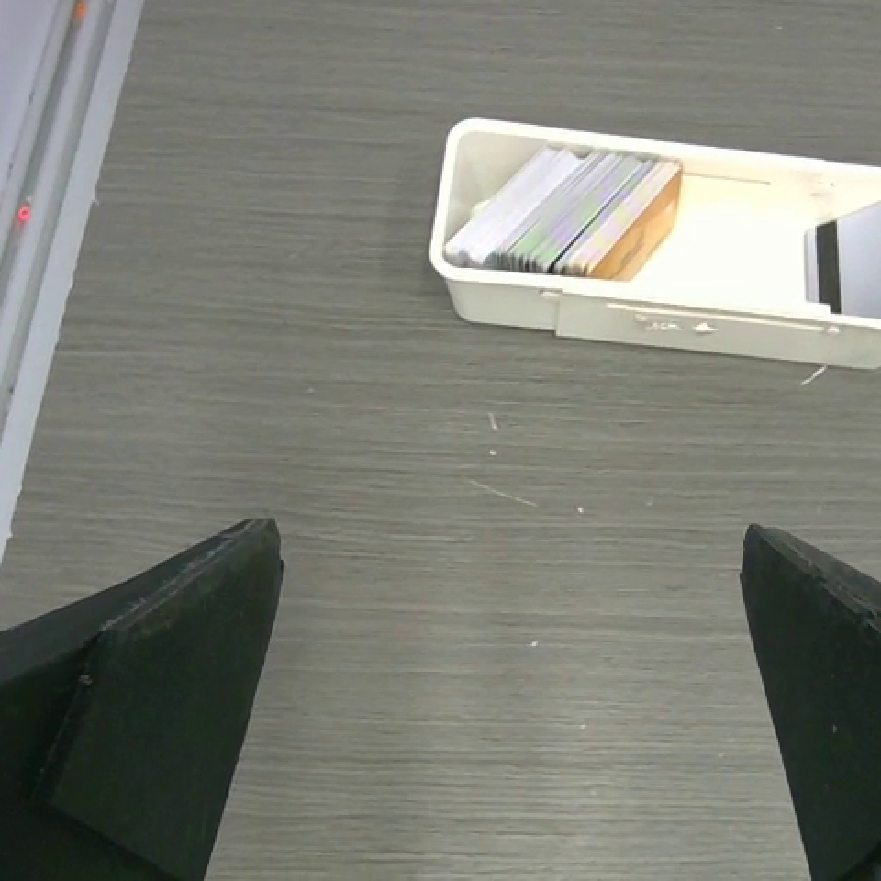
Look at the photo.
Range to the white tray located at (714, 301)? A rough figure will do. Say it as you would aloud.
Forty centimetres
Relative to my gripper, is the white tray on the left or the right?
Right
